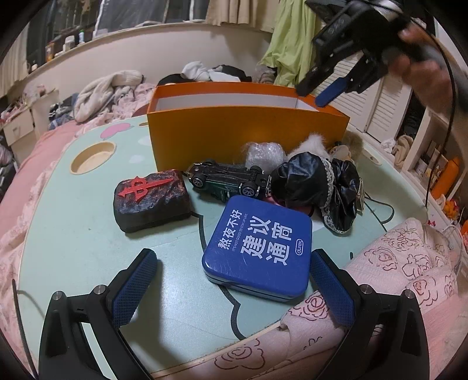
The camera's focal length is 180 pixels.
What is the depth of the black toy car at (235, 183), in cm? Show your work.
True span ≈ 7.0 cm
Edges: (187, 177), (269, 188)
Span in pixels = √((269 − 187)² + (188 − 177)²) = 83 px
Depth = focal length × true span / span in pixels = 180 × 7.0 / 83 = 15.2 cm
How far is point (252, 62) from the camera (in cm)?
119.2
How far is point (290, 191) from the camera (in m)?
0.14
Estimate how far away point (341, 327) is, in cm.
6.4
